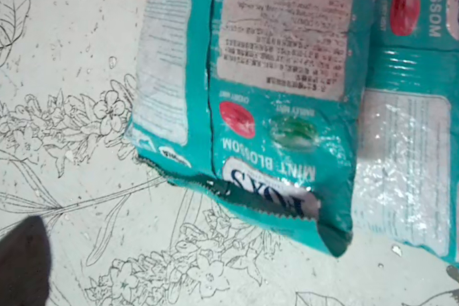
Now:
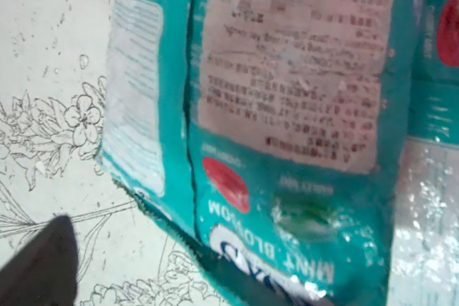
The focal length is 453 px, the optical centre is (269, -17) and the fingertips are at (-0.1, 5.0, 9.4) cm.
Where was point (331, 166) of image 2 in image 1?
[312, 95]
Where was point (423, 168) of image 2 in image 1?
[381, 111]
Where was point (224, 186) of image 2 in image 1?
[235, 121]
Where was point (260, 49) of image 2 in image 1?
[263, 16]
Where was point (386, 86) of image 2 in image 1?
[350, 41]
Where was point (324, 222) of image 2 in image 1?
[308, 137]
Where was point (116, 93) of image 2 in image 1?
[148, 71]
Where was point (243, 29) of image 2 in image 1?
[251, 3]
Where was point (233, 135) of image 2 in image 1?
[243, 80]
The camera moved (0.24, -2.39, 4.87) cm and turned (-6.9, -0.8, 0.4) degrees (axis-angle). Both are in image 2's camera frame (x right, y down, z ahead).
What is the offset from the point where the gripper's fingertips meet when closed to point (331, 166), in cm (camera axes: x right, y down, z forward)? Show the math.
Same point in image 1: (312, 95)
Lens distortion: small
Without the rotation = (312, 95) rotated by (6.9, 0.8, -0.4) degrees = (318, 38)
Shift in y = 38 - 166 = -128 px
Pixels from centre = 38 - (-17) = 55 px
Depth = (focal length * move down - pixels from centre * move ahead) / shift = (453 * (-2.39) - 55 * 4.87) / (-128) = (-1082.67 - 267.85) / (-128) = -1350.52 / (-128) = 10.6 cm
Right of the camera: about 1.4 cm
Down from the camera: about 4.0 cm
Offset = (right, down, depth) - fingertips = (1.4, 4.0, 10.6) - (-0.1, 5.0, 9.4) = (1.5, -1.0, 1.2) cm
Is that point where the fingertips would close? maybe
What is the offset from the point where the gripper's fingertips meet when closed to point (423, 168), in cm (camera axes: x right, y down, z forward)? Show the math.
Same point in image 1: (381, 111)
Lens distortion: small
Without the rotation = (381, 111) rotated by (6.9, 0.8, -0.4) degrees = (385, 53)
Shift in y = 53 - 168 = -115 px
Pixels from centre = 53 - (-17) = 70 px
Depth = (focal length * move down - pixels from centre * move ahead) / shift = (453 * (-2.39) - 70 * 4.87) / (-115) = (-1082.67 - 340.9) / (-115) = -1423.57 / (-115) = 12.4 cm
Right of the camera: about 4.2 cm
Down from the camera: about 4.7 cm
Offset = (right, down, depth) - fingertips = (4.2, 4.7, 12.4) - (-0.1, 5.0, 9.4) = (4.3, -0.3, 3.0) cm
Is that point where the fingertips would close? no
